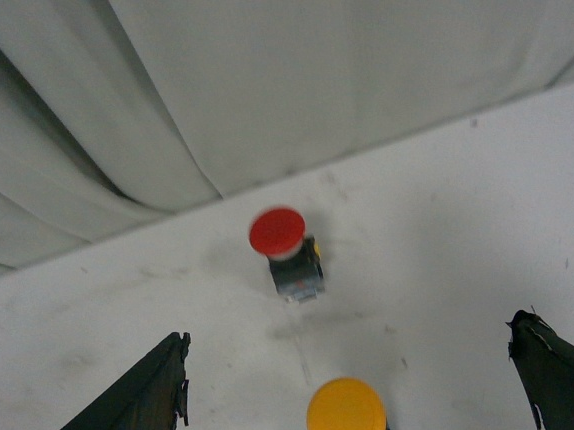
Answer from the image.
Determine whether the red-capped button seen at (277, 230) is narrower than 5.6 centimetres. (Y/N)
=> Y
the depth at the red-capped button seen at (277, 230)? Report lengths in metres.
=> about 0.262 metres
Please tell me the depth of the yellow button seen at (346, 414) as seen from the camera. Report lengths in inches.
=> about 7.5 inches
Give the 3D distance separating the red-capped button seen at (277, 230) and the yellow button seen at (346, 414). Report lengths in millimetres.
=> about 121 millimetres
